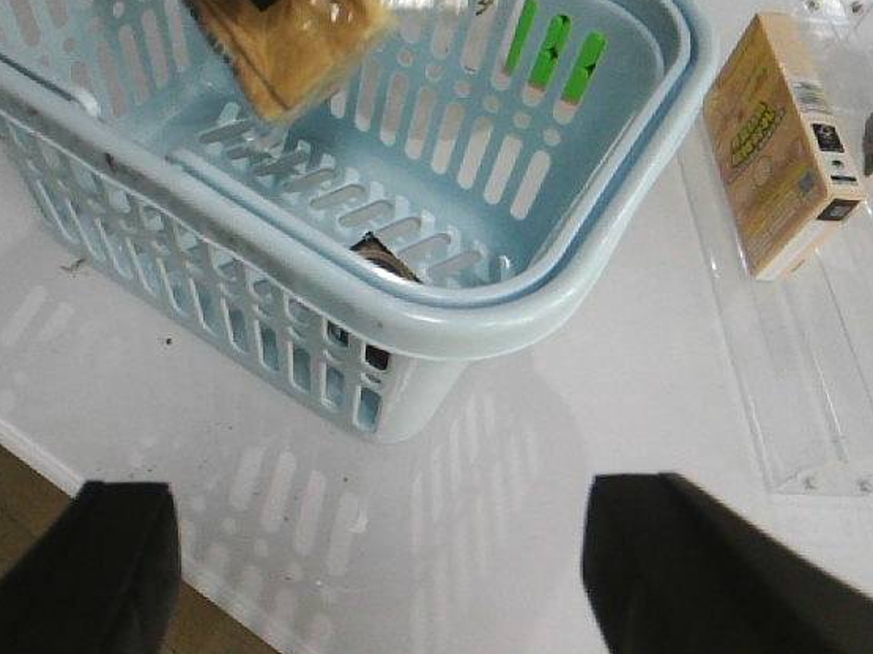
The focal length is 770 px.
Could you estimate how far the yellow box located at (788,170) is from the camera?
46.3 centimetres
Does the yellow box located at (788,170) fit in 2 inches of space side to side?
no
